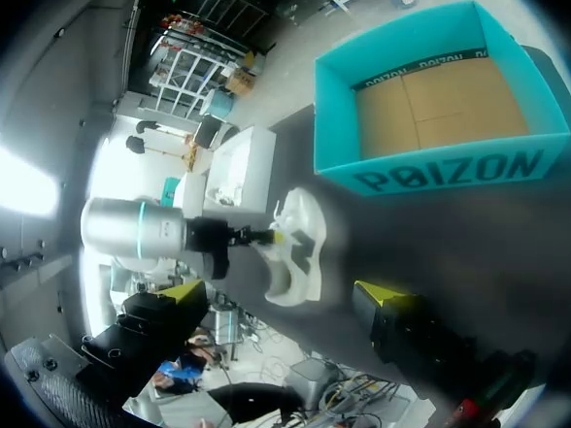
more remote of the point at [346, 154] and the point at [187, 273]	point at [187, 273]
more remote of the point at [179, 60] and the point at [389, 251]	point at [179, 60]
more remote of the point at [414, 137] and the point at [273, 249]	point at [273, 249]
